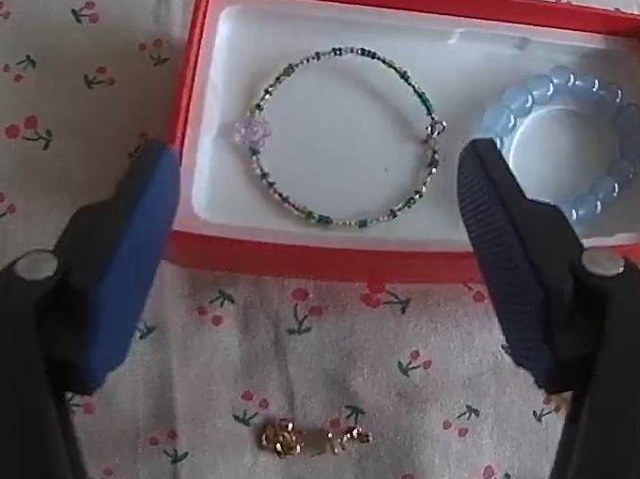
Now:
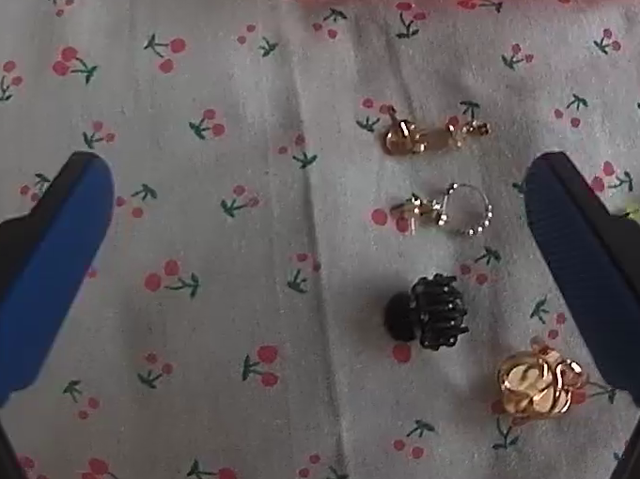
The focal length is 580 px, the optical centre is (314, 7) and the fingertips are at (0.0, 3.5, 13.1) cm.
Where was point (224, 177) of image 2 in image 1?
[92, 457]
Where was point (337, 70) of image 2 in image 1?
[218, 360]
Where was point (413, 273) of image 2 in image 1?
out of view
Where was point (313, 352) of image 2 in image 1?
out of view
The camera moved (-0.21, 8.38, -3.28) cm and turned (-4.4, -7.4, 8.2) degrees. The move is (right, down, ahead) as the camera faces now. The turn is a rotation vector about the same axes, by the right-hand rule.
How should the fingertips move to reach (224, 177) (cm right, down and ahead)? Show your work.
In image 1: (92, 457)
Lens distortion: too large to triangulate
Depth ≈ 18.3 cm
Right of the camera ≈ -3.0 cm
Down from the camera ≈ 5.6 cm
From the fingertips = (right, down, depth) - fingertips = (-3.0, 5.6, 18.3) - (0.0, 3.5, 13.1) = (-3.0, 2.1, 5.2) cm
If I closed now, would that point be between the fingertips? no
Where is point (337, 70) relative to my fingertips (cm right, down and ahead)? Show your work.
In image 1: (218, 360)
Lens distortion: too large to triangulate
Depth ≈ 20.6 cm
Right of the camera = (x - centre x) × depth / focal length = (337 - 314) × 20.6 / 580 = 0.8 cm
Down from the camera = (y - centre y) × depth / focal length = (70 - 7) × 20.6 / 580 = 2.2 cm
From the fingertips = (right, down, depth) - fingertips = (0.8, 2.2, 20.6) - (0.0, 3.5, 13.1) = (0.8, -1.3, 7.5) cm
If I closed now, would that point be between the fingertips? no
